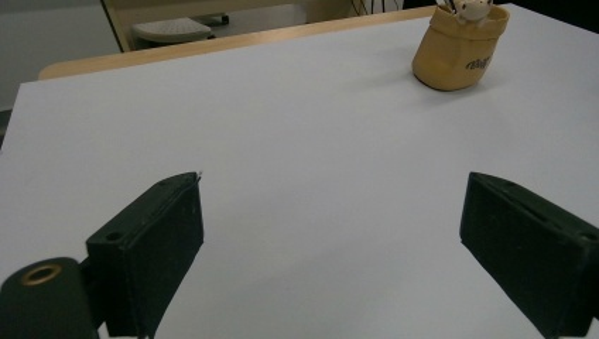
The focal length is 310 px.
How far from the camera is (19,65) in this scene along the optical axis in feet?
3.624

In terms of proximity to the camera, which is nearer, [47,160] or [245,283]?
[245,283]

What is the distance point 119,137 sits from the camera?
0.278 meters

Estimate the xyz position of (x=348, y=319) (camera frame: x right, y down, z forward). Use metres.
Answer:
(0.027, 0.084, 0.171)

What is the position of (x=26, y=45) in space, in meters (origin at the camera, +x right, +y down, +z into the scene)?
(-0.974, -0.440, 1.085)

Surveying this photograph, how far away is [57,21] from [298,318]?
4.629 ft

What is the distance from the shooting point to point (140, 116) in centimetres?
30.2

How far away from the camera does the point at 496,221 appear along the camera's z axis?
0.259 feet

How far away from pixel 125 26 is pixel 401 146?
1370mm

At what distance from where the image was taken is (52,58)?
1.145 metres

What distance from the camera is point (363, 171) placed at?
10.07 inches

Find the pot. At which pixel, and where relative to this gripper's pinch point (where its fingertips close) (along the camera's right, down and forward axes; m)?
(461,47), offset (0.158, -0.134, 0.203)

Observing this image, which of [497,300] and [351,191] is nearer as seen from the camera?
[497,300]

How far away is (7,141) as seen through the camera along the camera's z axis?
0.269 meters

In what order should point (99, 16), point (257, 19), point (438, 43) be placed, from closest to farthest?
point (438, 43) < point (99, 16) < point (257, 19)

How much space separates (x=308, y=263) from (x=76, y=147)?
0.748 ft

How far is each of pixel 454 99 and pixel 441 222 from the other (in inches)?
7.13

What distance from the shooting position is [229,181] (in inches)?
9.59
